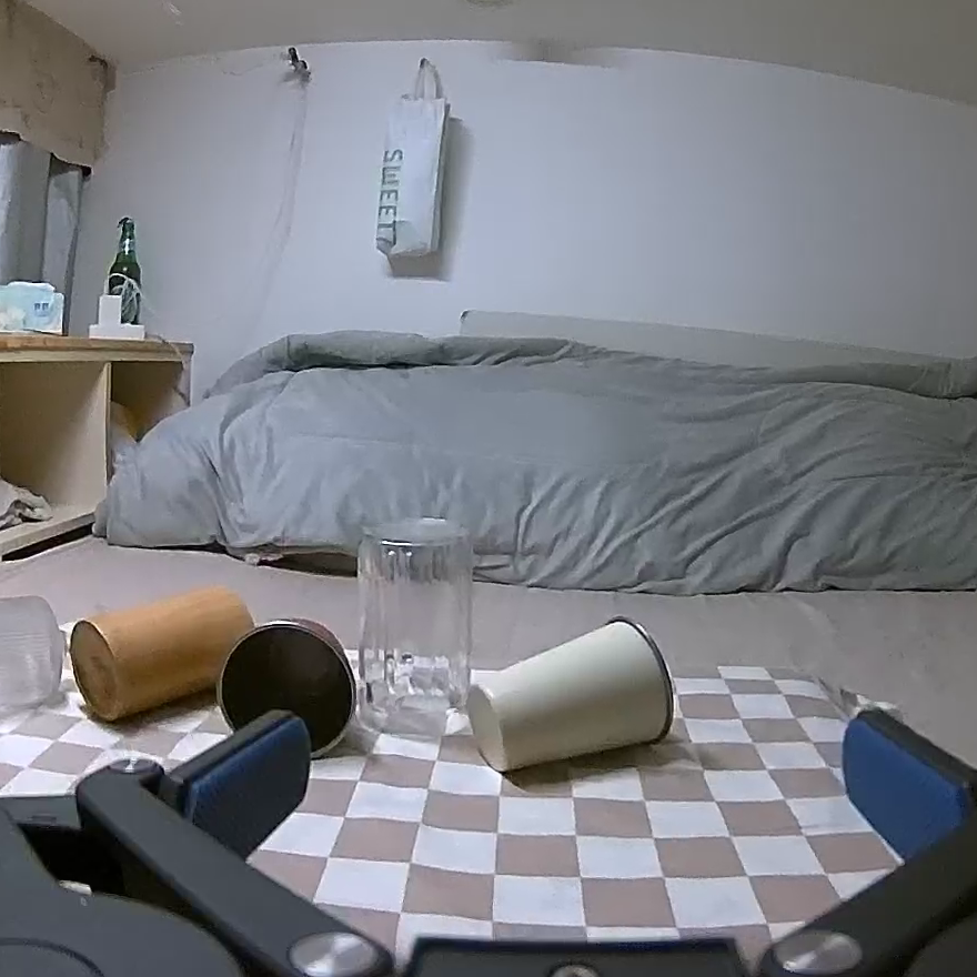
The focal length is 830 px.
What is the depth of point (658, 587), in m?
1.222
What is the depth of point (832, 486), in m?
1.316
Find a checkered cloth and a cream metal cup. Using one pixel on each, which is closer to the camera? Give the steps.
Checkered cloth: at (728, 827), depth ≈ 41.6 cm
Cream metal cup: at (598, 692), depth ≈ 47.8 cm
Comparison: 41.6 < 47.8
Closer to the camera: checkered cloth
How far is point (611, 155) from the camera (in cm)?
154.7
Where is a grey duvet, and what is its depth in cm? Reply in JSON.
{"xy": [586, 466], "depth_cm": 127.7}
